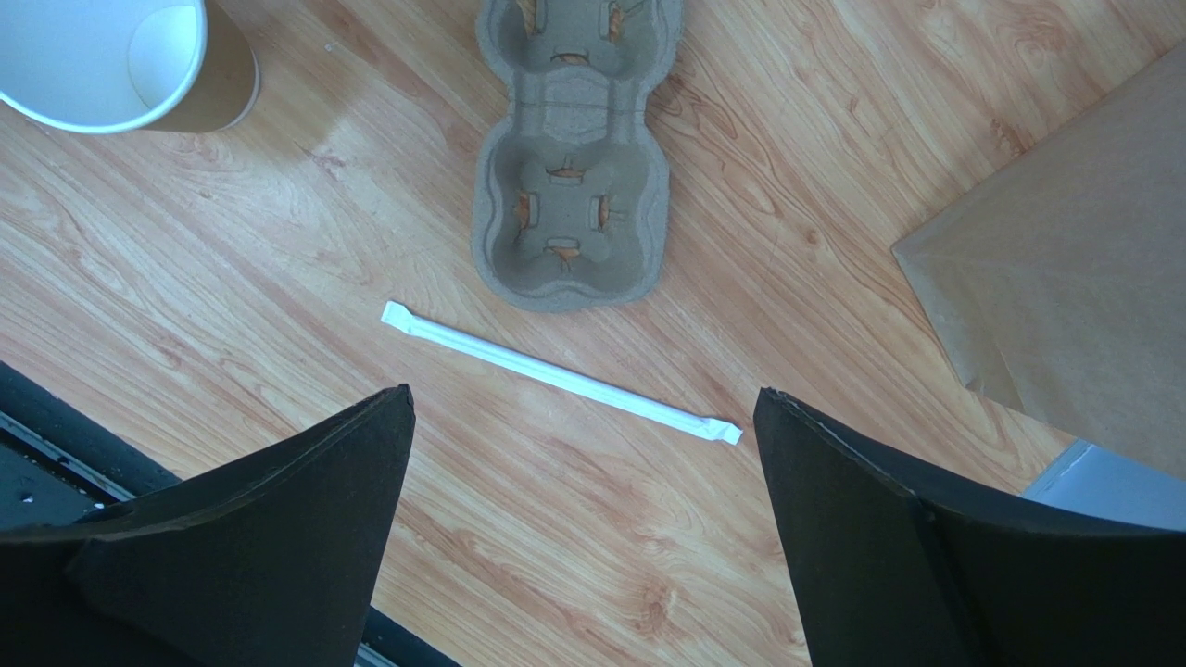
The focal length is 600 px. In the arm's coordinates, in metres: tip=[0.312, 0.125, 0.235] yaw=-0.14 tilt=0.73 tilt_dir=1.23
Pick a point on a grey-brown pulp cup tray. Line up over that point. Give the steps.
Grey-brown pulp cup tray: pixel (574, 181)
Where the gripper would land: (531, 311)
Error right in the picture ≈ 0.028 m
Error up in the picture ≈ 0.072 m
Picture right, in the arm's axes = (cos(yaw), sin(yaw)) = (cos(-0.14), sin(-0.14)) = (0.990, -0.140)
Picture up, in the arm's axes = (-sin(yaw), cos(yaw)) = (0.140, 0.990)
Move = error right × picture right + error up × picture up = 0.028 × (0.990, -0.140) + 0.072 × (0.140, 0.990) = (0.038, 0.067) m
New position = tip + move = (0.312, 0.125) + (0.038, 0.067) = (0.350, 0.192) m
Distance to move = √(0.038² + 0.067²) = 0.077 m
Lined up already (within 0.02 m)? 0.077 ≥ 0.02, so no
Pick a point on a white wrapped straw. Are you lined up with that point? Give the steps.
White wrapped straw: pixel (557, 372)
Where the gripper would land: (531, 311)
Error right in the picture ≈ 0.017 m
Error up in the picture ≈ -0.044 m
Picture right, in the arm's axes = (cos(yaw), sin(yaw)) = (cos(-0.14), sin(-0.14)) = (0.990, -0.140)
Picture up, in the arm's axes = (-sin(yaw), cos(yaw)) = (0.140, 0.990)
Move = error right × picture right + error up × picture up = 0.017 × (0.990, -0.140) + (-0.044) × (0.140, 0.990) = (0.011, -0.046) m
New position = tip + move = (0.312, 0.125) + (0.011, -0.046) = (0.323, 0.079) m
Distance to move = √(0.011² + (-0.046)²) = 0.047 m
Lined up (within 0.02 m)? 0.047 ≥ 0.02, so no
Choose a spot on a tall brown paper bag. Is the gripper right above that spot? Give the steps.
Tall brown paper bag: pixel (1072, 278)
Where the gripper would land: (531, 311)
Error right in the picture ≈ 0.238 m
Error up in the picture ≈ 0.019 m
Picture right, in the arm's axes = (cos(yaw), sin(yaw)) = (cos(-0.14), sin(-0.14)) = (0.990, -0.140)
Picture up, in the arm's axes = (-sin(yaw), cos(yaw)) = (0.140, 0.990)
Move = error right × picture right + error up × picture up = 0.238 × (0.990, -0.140) + 0.019 × (0.140, 0.990) = (0.238, -0.015) m
New position = tip + move = (0.312, 0.125) + (0.238, -0.015) = (0.550, 0.110) m
Distance to move = √(0.238² + (-0.015)²) = 0.238 m
Lined up (within 0.02 m)? 0.238 ≥ 0.02, so no
